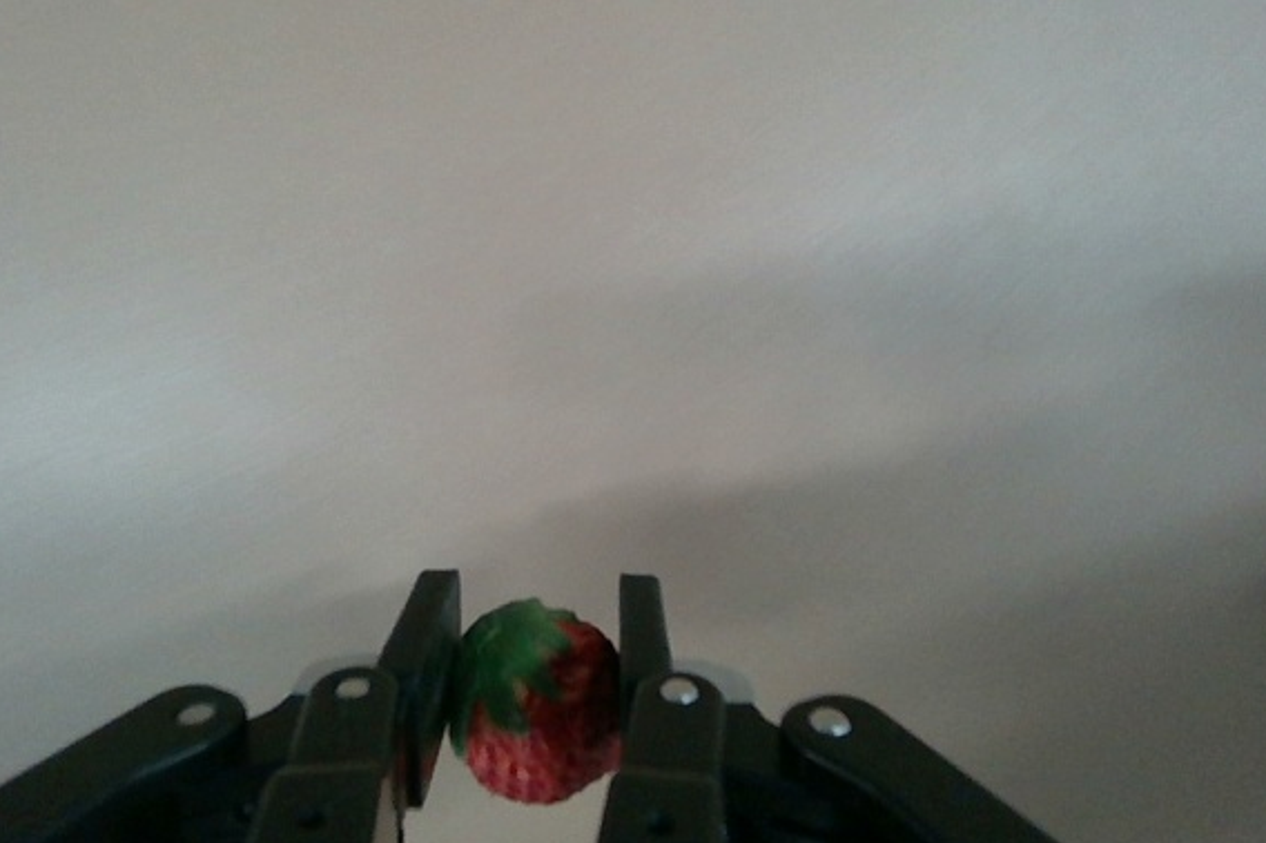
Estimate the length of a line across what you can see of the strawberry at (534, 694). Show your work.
Actual size: about 3.1 cm
Edge pixels: (534, 598), (534, 803)
Size in pixels = 803 - 598 = 205 px
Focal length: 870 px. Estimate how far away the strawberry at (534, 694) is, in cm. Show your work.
Distance from the camera = focal length * actual size / size in pixels = 870 * 3.1 / 205 = 13.2 cm
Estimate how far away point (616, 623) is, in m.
0.23
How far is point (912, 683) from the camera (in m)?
0.24
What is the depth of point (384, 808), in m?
0.09
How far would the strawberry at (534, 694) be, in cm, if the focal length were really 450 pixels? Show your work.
Distance from the camera = focal length * actual size / size in pixels = 450 * 3.1 / 205 = 6.8 cm
